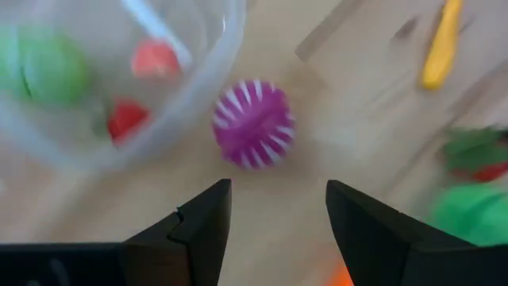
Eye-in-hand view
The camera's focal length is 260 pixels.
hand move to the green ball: 144 millimetres left, 47 millimetres up and 67 millimetres forward.
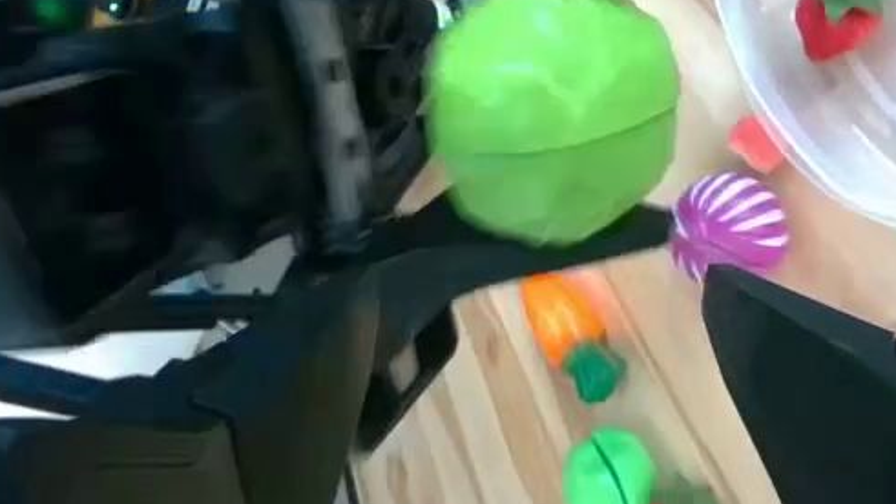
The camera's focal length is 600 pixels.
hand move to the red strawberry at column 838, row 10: 125 millimetres right, 41 millimetres up and 152 millimetres forward.
